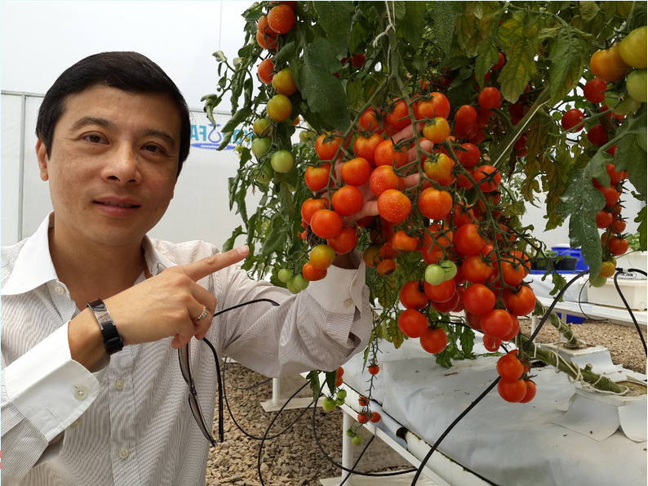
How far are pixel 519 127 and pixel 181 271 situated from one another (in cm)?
54

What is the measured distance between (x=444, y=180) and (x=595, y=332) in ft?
12.2

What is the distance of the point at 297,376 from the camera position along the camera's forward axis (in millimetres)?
3105

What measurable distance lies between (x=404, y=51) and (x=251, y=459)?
6.70ft

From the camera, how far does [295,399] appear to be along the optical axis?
2.69 m

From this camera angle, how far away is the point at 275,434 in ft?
7.67

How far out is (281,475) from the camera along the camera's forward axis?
198 cm

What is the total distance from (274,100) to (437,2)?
18 centimetres

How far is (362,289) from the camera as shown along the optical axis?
80cm

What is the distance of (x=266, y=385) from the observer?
117 inches

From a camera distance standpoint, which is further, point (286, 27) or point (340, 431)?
point (340, 431)

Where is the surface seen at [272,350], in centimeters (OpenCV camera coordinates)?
(-11, 24, 101)

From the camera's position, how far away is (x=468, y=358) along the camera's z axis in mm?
1320

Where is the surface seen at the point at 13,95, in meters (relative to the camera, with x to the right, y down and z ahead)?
(-1.83, -0.87, 2.69)

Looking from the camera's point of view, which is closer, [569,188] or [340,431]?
[569,188]

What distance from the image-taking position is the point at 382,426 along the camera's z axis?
1.26 meters

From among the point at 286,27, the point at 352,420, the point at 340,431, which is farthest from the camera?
the point at 340,431

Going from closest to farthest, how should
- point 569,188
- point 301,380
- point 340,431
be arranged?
point 569,188
point 340,431
point 301,380

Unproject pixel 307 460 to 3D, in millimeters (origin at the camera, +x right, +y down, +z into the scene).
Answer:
(-76, 989, 2082)

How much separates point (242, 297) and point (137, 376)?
0.29m

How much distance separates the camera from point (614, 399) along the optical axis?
856 millimetres

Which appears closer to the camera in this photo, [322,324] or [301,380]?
[322,324]

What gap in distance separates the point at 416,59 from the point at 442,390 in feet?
2.71
